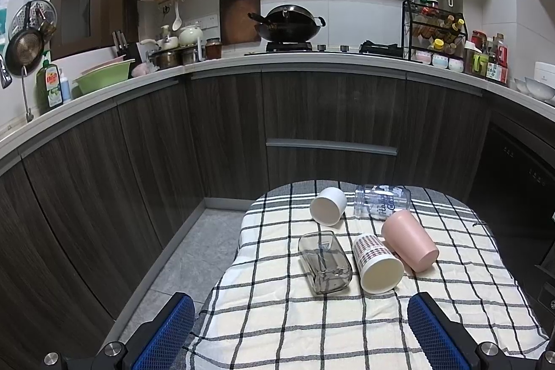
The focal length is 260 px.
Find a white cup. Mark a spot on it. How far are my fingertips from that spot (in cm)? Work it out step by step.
Where the fingertips would meet: at (300, 288), depth: about 13.1 cm
White cup: at (328, 206), depth: about 52.6 cm
Ahead = object depth - fingertip depth = 52.6 - 13.1 = 39.5 cm
Right of the fingertips: about 5.7 cm
Down from the fingertips: about -6.5 cm
Total distance = sqrt(ahead^2 + right^2 + down^2) = sqrt(39.5^2 + 5.7^2 + (-6.5)^2) = 40.4 cm
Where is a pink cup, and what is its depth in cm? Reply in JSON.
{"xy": [410, 241], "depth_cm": 43.4}
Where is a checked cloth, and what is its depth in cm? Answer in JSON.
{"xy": [325, 357], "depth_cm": 31.7}
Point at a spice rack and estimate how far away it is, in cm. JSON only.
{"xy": [435, 36], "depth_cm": 102.4}
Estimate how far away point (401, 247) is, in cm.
44.5
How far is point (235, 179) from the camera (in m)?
1.297
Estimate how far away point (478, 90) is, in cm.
80.8
